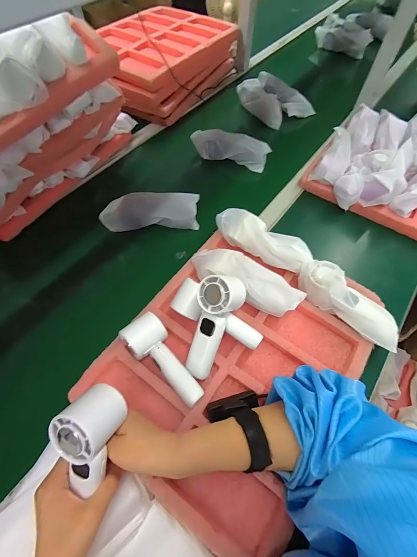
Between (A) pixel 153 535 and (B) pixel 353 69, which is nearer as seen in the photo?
(A) pixel 153 535

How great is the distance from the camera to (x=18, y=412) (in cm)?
53.8

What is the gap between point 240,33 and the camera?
0.865 meters

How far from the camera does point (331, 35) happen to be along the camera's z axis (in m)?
1.015

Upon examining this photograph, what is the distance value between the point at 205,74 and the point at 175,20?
260 mm

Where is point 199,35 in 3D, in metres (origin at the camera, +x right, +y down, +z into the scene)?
(-0.027, -0.738, 0.806)

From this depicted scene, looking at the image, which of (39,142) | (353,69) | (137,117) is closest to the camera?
(39,142)

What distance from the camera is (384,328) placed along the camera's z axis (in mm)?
411

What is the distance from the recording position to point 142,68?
2.390ft

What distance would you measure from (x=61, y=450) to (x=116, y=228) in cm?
42.3

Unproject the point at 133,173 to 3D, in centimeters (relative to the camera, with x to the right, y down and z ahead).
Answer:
(-20.8, -28.9, 73.1)

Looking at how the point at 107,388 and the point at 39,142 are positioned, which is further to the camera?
the point at 39,142

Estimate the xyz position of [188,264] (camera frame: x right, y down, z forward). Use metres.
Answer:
(-0.036, -0.026, 0.489)

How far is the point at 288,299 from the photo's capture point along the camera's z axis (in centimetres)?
41.1

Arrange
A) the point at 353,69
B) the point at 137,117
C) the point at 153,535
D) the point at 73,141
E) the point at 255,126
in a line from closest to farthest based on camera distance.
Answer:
the point at 153,535
the point at 73,141
the point at 137,117
the point at 255,126
the point at 353,69

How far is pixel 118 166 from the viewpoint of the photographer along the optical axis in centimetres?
73.8

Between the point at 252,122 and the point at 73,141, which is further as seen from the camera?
the point at 252,122

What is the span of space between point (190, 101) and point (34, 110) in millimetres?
485

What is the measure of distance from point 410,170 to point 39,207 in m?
0.844

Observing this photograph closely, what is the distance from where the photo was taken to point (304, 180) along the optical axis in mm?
617

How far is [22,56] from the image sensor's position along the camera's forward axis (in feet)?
1.359

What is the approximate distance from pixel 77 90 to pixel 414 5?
0.789 meters

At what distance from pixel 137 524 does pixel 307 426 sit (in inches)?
9.18
